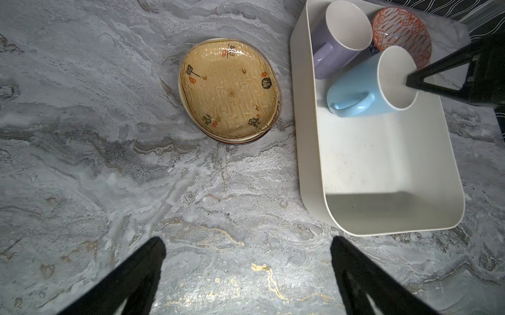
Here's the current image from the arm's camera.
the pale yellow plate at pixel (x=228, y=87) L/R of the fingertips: Left.
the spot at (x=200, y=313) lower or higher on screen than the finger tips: Lower.
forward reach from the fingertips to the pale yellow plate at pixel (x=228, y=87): 22.5 cm.
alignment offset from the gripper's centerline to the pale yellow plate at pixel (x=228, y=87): 2.7 cm left, 4.3 cm up.
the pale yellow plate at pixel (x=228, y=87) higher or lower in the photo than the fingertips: Higher.
